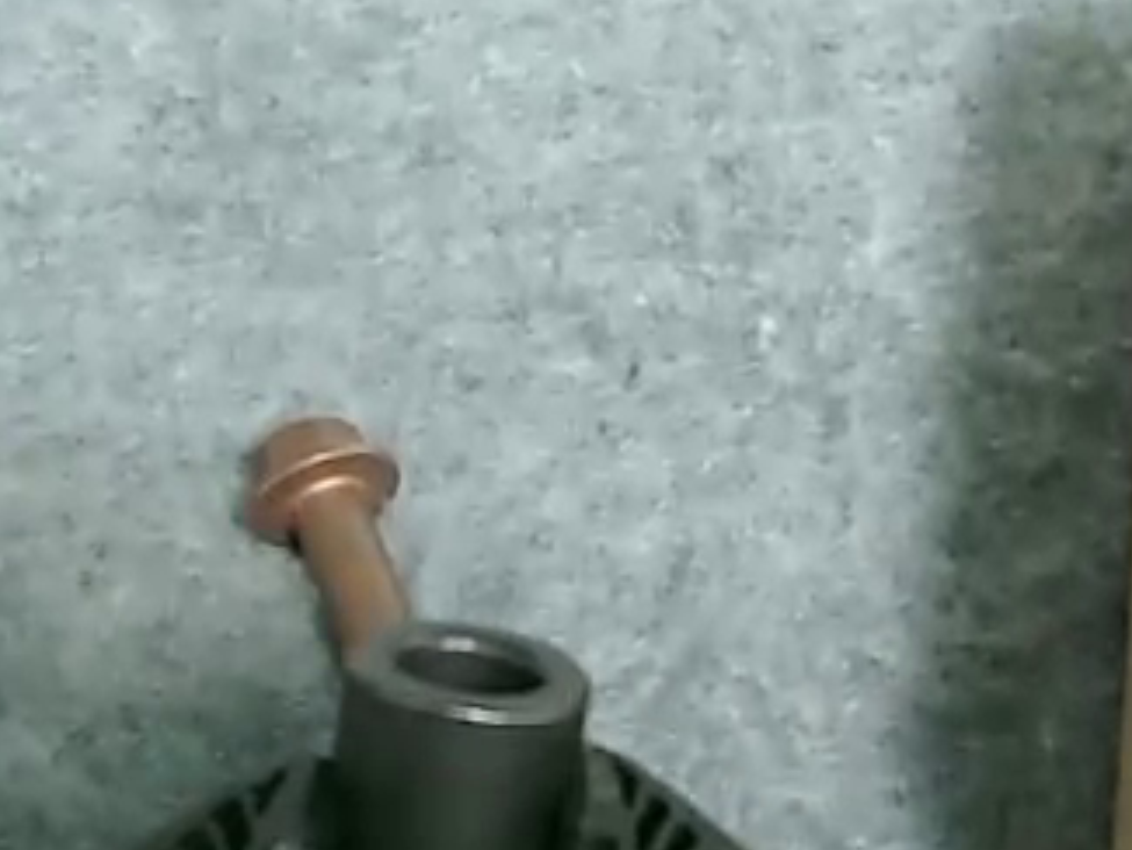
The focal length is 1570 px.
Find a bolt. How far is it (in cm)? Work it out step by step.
Location: (322, 482)
Opposite edges: (299, 553), (399, 478)
Span in pixels = √((399 - 299)² + (553 - 478)²) = 125 px
Physical span ≈ 1.7 cm
Distance from the camera = focal length · physical span / span in pixels = 1570 · 1.7 / 125 = 21.4 cm
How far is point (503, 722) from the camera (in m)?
0.117
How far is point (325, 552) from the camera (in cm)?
19.5
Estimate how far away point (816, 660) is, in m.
0.191
